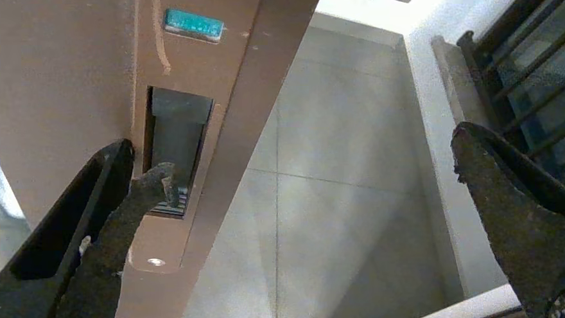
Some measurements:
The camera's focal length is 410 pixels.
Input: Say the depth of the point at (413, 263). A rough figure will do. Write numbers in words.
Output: Four feet.
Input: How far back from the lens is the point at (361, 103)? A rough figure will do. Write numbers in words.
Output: Five feet.
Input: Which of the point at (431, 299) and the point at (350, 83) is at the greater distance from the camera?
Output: The point at (350, 83).
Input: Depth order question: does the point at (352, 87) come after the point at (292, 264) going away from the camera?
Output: Yes.
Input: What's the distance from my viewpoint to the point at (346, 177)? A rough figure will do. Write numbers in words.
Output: Five feet.
